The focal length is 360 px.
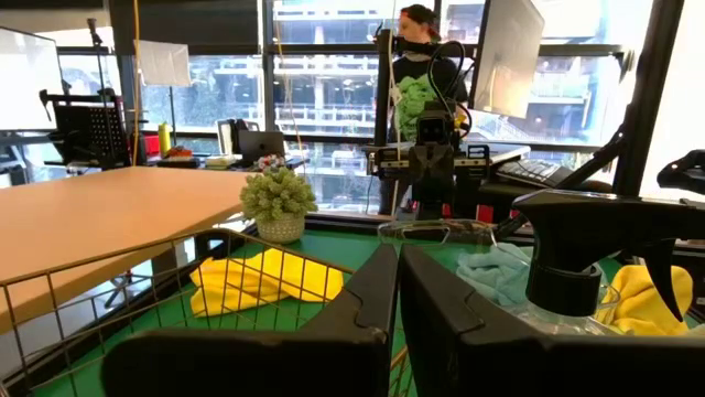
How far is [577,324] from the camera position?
17.9 cm

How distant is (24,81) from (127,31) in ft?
3.389

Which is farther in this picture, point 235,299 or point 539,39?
point 539,39

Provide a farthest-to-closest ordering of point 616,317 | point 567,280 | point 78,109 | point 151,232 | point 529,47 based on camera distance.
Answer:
point 78,109, point 529,47, point 151,232, point 616,317, point 567,280

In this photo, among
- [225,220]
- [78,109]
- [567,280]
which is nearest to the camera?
[567,280]

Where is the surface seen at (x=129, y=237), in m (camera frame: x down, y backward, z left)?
(0.069, -0.683, 0.437)

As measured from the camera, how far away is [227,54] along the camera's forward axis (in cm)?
364.0

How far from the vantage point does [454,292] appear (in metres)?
0.074

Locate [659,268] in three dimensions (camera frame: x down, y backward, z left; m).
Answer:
(0.031, -0.161, -0.139)

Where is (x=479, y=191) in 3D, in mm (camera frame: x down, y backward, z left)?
(-31, -1050, -367)

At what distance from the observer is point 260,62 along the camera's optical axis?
3.616 m

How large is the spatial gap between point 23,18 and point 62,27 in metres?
0.407

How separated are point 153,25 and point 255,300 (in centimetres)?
422.7

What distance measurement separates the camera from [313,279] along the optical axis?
55.7 cm

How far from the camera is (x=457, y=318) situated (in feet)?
0.208

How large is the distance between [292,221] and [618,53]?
3.684 m

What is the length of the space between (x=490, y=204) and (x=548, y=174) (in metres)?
0.217

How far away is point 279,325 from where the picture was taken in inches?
17.38

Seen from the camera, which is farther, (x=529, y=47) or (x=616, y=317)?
(x=529, y=47)

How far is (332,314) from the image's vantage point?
0.213ft

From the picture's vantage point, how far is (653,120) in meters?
0.621

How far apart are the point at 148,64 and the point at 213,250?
3564 mm

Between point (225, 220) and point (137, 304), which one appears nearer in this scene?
point (137, 304)
